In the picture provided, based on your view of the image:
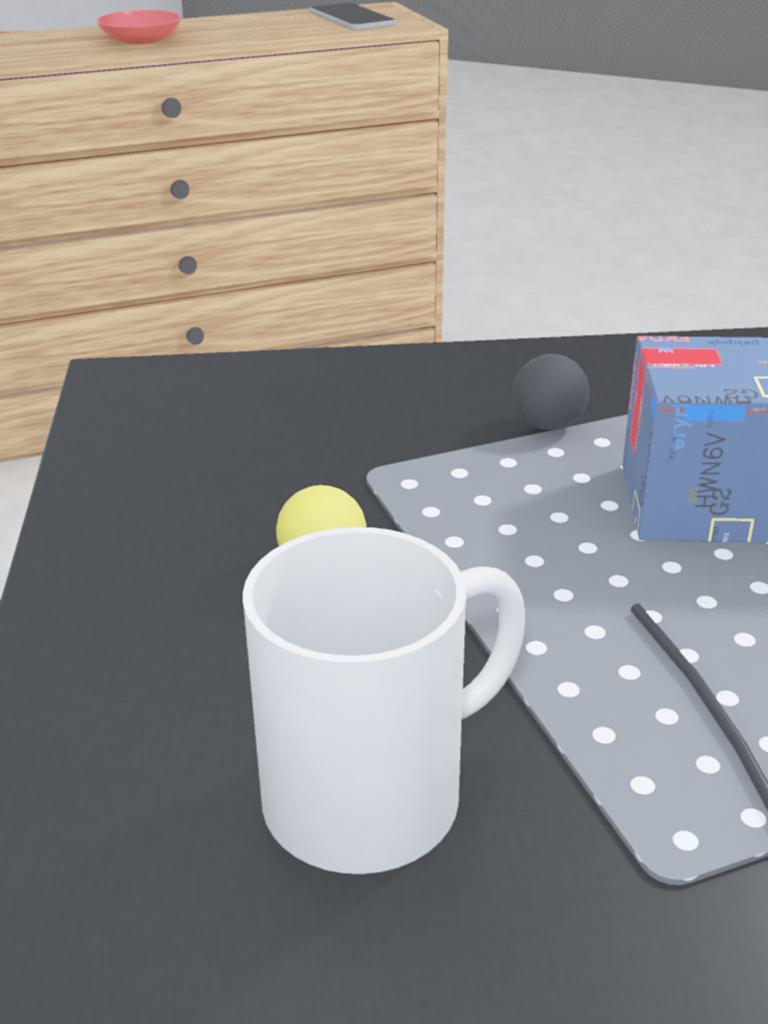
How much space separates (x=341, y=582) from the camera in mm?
449

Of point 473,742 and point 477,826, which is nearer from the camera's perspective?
point 477,826

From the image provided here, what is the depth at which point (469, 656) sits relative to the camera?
0.530 metres

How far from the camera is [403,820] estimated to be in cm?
42.1

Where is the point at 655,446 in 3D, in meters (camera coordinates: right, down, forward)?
(0.128, -0.031, 0.569)

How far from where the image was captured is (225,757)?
48.0 centimetres

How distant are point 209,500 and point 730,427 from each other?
26.7 cm

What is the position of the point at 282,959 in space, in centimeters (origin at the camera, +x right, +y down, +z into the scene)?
(-3.4, 14.9, 40.1)

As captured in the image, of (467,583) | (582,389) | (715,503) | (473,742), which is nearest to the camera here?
(467,583)

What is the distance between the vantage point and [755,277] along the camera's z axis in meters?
2.465

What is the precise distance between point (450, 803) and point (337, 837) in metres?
0.045

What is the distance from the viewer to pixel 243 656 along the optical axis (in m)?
0.532

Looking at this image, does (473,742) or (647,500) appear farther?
(647,500)

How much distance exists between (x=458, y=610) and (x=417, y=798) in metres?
0.071

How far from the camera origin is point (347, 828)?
0.419 metres

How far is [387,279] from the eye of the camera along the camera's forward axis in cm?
192.5

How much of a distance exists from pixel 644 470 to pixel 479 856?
0.227 meters
